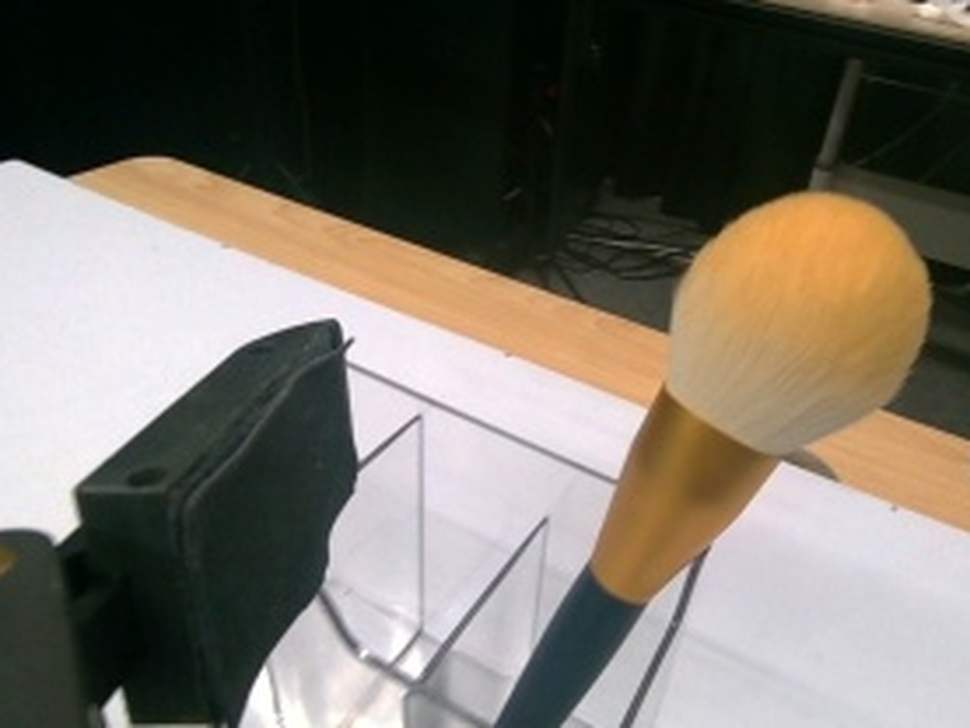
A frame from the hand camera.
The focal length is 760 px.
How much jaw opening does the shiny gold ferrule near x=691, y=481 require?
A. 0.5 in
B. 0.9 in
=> B
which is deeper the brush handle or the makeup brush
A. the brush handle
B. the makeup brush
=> A
